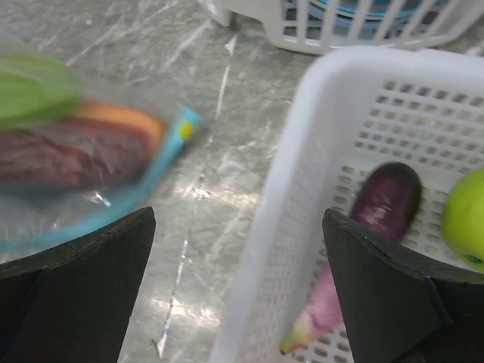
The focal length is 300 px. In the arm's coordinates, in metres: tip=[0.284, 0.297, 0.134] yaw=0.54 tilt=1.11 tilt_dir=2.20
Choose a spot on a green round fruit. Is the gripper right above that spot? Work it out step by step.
Green round fruit: at (463, 215)
Going straight down, the gripper lands at: (265, 231)
Offset right in the picture ≈ 0.139 m
Offset up in the picture ≈ 0.006 m
Picture right, in the arm's axes = (cos(yaw), sin(yaw)) = (cos(0.54), sin(0.54)) = (0.858, 0.514)
Picture up, in the arm's axes = (-sin(yaw), cos(yaw)) = (-0.514, 0.858)
Move = offset right × picture right + offset up × picture up = 0.139 × (0.858, 0.514) + 0.006 × (-0.514, 0.858) = (0.116, 0.077) m
New position = tip + move = (0.284, 0.297) + (0.116, 0.077) = (0.400, 0.374) m
Length of the move = √(0.116² + 0.077²) = 0.139 m
Lined up (within 0.02 m)? 0.139 ≥ 0.02, so no
